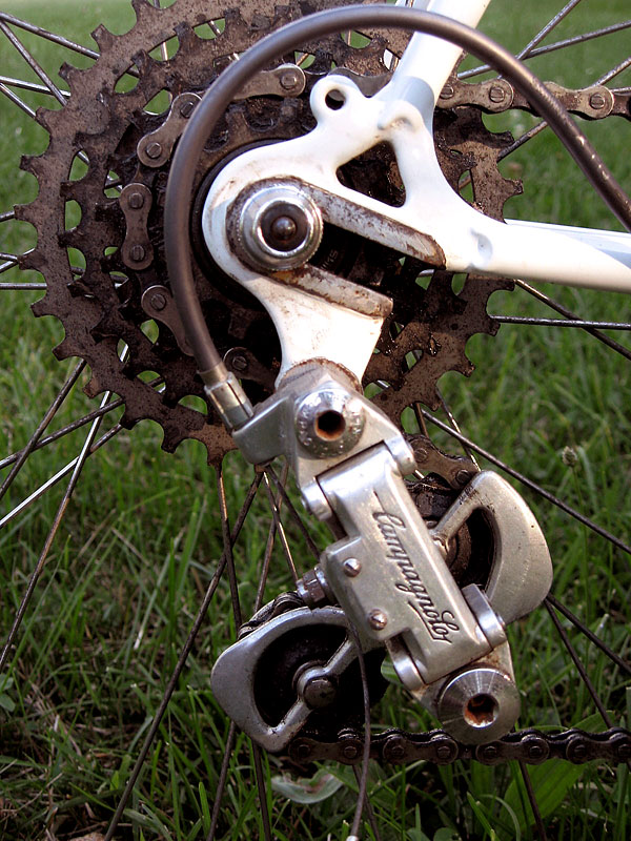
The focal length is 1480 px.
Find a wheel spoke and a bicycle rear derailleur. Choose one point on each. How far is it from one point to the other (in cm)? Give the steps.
Wheel spoke: pixel (227, 545), depth: about 40.1 cm
Bicycle rear derailleur: pixel (380, 579), depth: about 32.5 cm
Difference in the image plane: about 3.8 cm
Depth difference = 40.1 - 32.5 = 7.6 cm
Total distance = sqrt(difference in the image plane^2 + depth difference^2) = sqrt(3.8^2 + 7.6^2) = 8.5 cm
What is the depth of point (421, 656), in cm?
33.2
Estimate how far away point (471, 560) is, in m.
0.362
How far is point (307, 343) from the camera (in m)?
0.335
